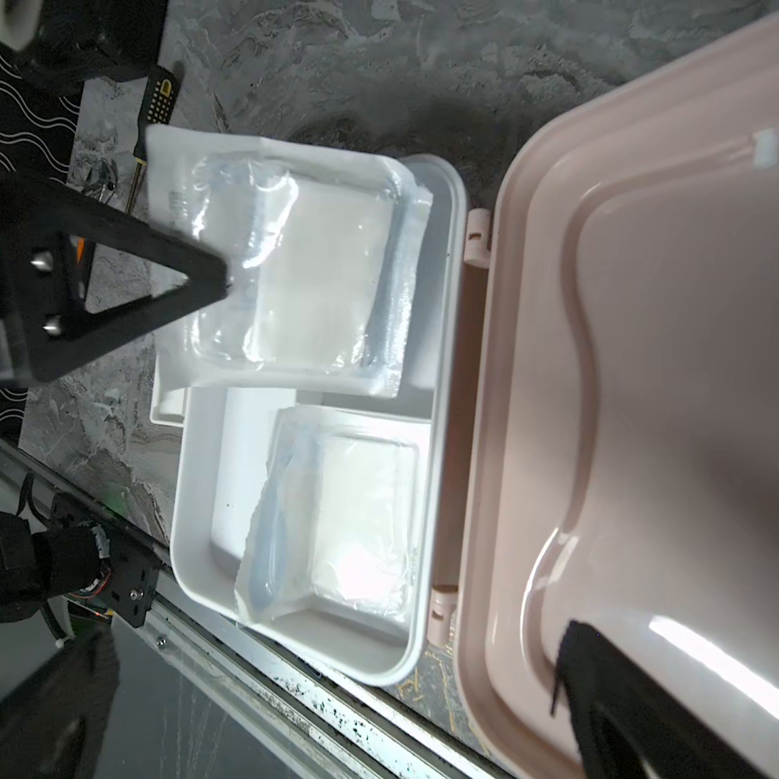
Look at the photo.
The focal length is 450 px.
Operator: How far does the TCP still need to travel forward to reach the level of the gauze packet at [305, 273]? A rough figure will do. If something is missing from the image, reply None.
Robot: around 13 cm
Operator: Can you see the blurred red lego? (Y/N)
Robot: N
